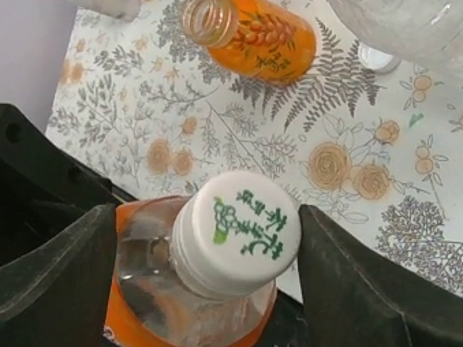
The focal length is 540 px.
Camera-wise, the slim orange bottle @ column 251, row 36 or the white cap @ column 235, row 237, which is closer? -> the white cap
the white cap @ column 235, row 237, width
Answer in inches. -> 1.4 in
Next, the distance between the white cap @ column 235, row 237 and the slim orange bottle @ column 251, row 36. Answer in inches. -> 11.6 in
